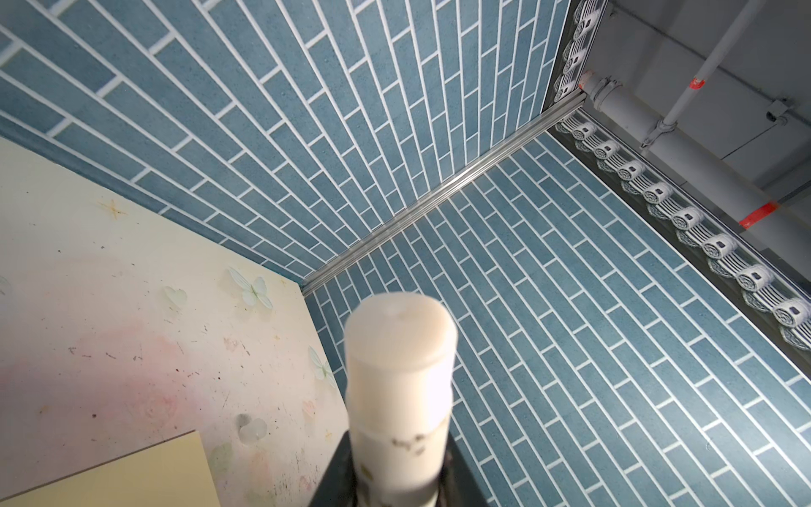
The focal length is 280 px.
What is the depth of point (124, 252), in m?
0.374
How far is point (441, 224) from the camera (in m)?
0.813
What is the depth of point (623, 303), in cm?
64.2
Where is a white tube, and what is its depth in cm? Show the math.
Pixel: (404, 407)
Endpoints: (346, 399), (452, 399)
Apparent span = 452 - 346 = 106 px
Actual span ~ 2.2 cm
Depth = focal length * actual span / apparent span = 280 * 2.2 / 106 = 5.8 cm
